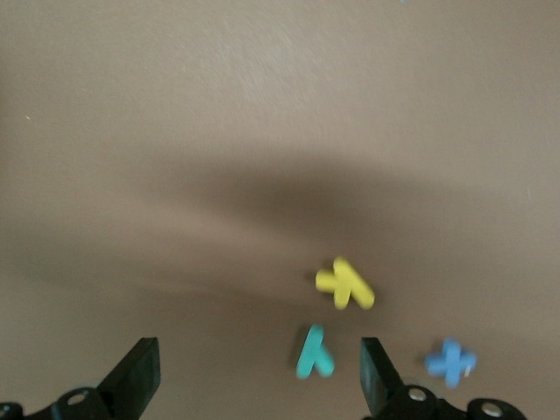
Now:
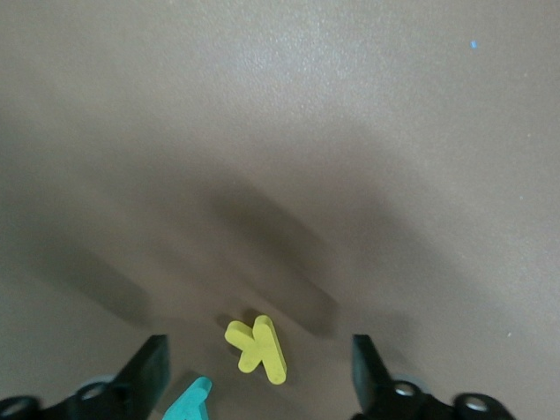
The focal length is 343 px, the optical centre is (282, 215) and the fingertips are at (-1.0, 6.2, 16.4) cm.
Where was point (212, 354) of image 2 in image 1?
[313, 304]
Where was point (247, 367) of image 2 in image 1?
[342, 301]
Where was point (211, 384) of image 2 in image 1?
[322, 327]
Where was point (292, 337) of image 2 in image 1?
[366, 264]
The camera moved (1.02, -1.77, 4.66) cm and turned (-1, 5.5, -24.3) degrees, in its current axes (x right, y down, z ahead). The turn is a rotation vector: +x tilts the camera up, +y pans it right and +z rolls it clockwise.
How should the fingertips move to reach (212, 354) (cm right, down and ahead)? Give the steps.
In image 1: (313, 304)
Lens distortion: small
Corrected for the turn = (313, 304) rotated by (1, -5.5, 24.3) degrees = (243, 296)
Disparity in y = 296 - 354 = -58 px
Pixels from centre = 296 - 215 = 81 px
Depth = (focal length · move down - pixels from centre · move ahead) / disparity = (343 · (-1.77) - 81 · 4.66) / (-58) = (-607.11 - 377.46) / (-58) = -984.57 / (-58) = 17.0 cm
Right of the camera = (x - centre x) · depth / focal length = (212 - 282) · 17.0 / 343 = -3.5 cm
Down from the camera = (y - centre y) · depth / focal length = (354 - 215) · 17.0 / 343 = 6.9 cm
Offset = (right, down, depth) - fingertips = (-3.5, 6.9, 17.0) - (-1.0, 6.2, 16.4) = (-2.5, 0.7, 0.6) cm
Would closing now pinch that exact spot? maybe
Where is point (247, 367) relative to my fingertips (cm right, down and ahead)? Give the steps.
In image 1: (342, 301)
Lens distortion: small
Corrected for the turn = (342, 301) rotated by (1, -5.5, 24.3) degrees = (270, 304)
Disparity in y = 304 - 367 = -63 px
Pixels from centre = 304 - 215 = 89 px
Depth = (focal length · move down - pixels from centre · move ahead) / disparity = (343 · (-1.77) - 89 · 4.66) / (-63) = (-607.11 - 414.74) / (-63) = -1021.85 / (-63) = 16.2 cm
Right of the camera = (x - centre x) · depth / focal length = (247 - 282) · 16.2 / 343 = -1.7 cm
Down from the camera = (y - centre y) · depth / focal length = (367 - 215) · 16.2 / 343 = 7.2 cm
Offset = (right, down, depth) - fingertips = (-1.7, 7.2, 16.2) - (-1.0, 6.2, 16.4) = (-0.7, 1.0, -0.2) cm
Would closing now pinch that exact spot? yes
